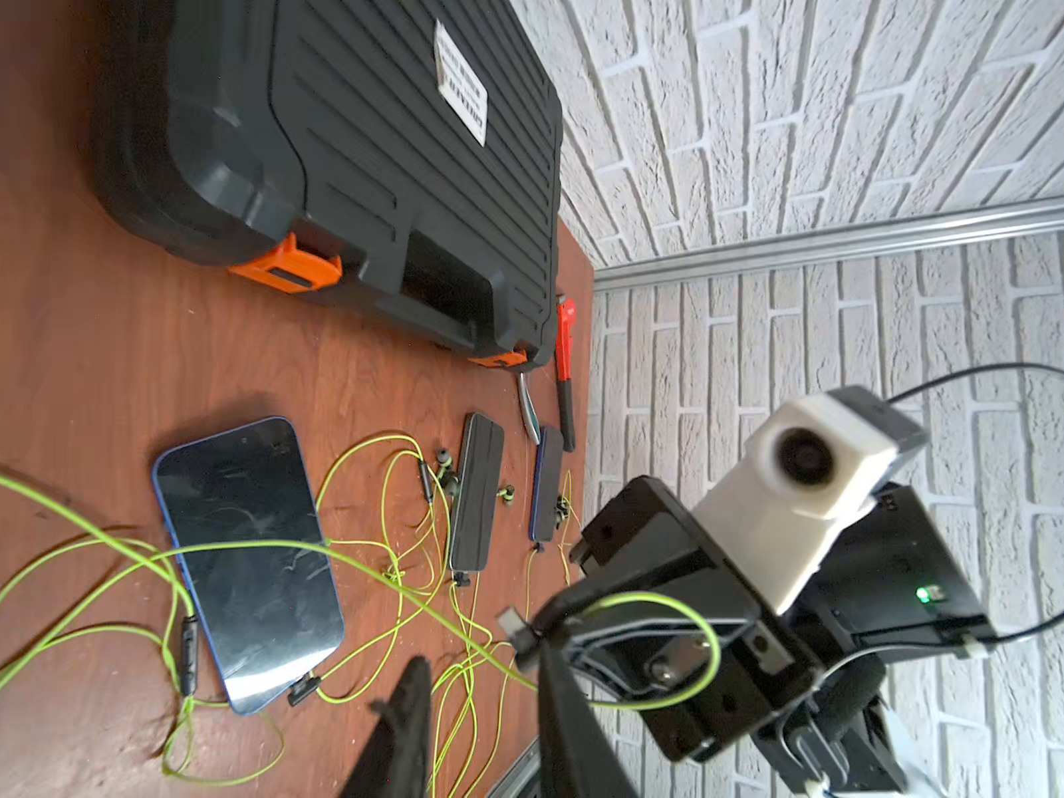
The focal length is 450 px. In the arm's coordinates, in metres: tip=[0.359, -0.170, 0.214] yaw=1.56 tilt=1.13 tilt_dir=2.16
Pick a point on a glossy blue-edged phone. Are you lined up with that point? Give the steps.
Glossy blue-edged phone: at (230, 483)
Going straight down, the gripper lands at: (92, 554)
Gap right in the picture: about 0.054 m
Gap up in the picture: about 0.026 m
Picture right, in the arm's axes = (cos(yaw), sin(yaw)) = (cos(1.56), sin(1.56)) = (0.011, 1.000)
Picture up, in the arm's axes = (-sin(yaw), cos(yaw)) = (-1.000, 0.011)
Move = gap right * picture right + gap up * picture up = 0.054 * (0.011, 1.000) + 0.026 * (-1.000, 0.011) = (-0.025, 0.054) m
New position = tip + move = (0.359, -0.170) + (-0.025, 0.054) = (0.334, -0.116) m
Distance to move = sqrt((-0.025)^2 + 0.054^2) = 0.060 m
Lined up (within 0.02 m)? 0.060 >= 0.02, so no
